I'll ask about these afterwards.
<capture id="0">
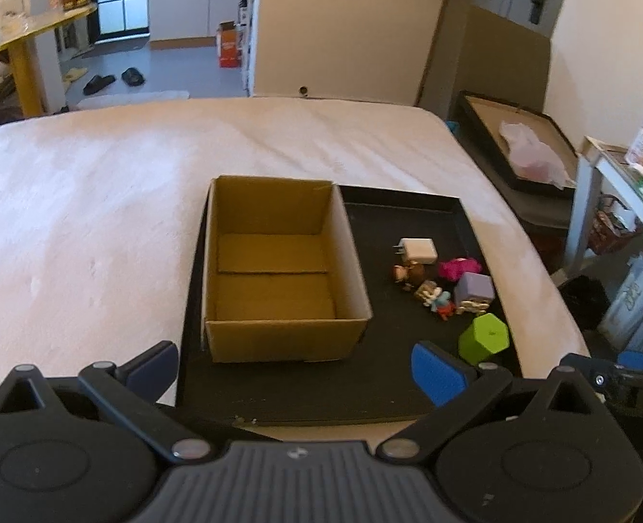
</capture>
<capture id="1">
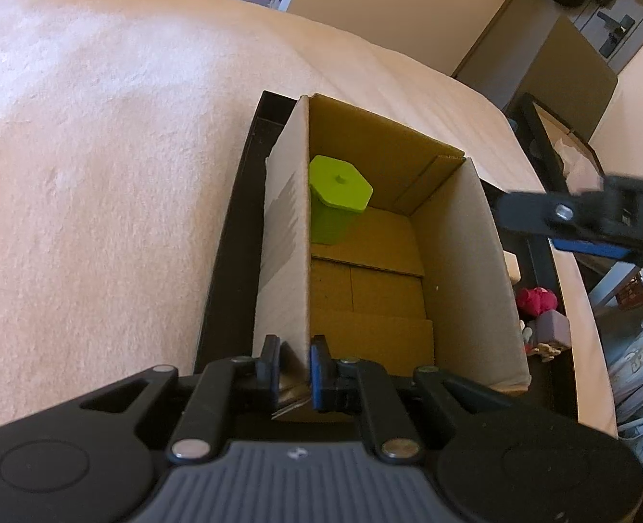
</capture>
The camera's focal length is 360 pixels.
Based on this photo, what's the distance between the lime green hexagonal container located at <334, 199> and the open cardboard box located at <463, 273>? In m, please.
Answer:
0.115 metres
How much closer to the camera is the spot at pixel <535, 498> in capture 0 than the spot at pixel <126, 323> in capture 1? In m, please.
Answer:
0.165 metres
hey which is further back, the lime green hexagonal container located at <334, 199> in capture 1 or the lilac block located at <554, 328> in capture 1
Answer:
the lilac block
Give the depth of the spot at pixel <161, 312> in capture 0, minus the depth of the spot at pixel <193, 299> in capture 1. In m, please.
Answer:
0.166 metres
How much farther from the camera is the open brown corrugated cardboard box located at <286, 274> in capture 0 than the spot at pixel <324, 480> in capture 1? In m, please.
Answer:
0.408 metres
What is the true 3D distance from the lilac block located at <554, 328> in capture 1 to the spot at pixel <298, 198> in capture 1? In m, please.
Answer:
0.333 metres
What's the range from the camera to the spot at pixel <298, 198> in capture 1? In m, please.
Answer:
0.191 metres
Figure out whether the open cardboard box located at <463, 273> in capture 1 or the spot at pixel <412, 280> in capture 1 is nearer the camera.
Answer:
the open cardboard box located at <463, 273> in capture 1
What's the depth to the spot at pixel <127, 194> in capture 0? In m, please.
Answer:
0.531 metres
